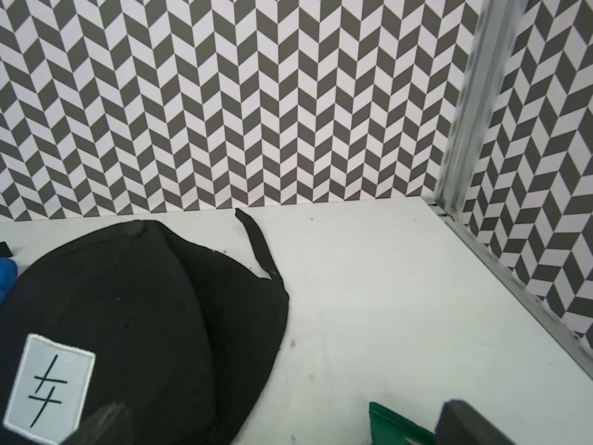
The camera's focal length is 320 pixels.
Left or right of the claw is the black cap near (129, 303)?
left
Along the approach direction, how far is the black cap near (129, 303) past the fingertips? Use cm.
10.3
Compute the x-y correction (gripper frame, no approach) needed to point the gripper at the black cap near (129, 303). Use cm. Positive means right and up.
(-8.6, -4.8)
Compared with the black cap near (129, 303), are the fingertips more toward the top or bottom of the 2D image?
bottom
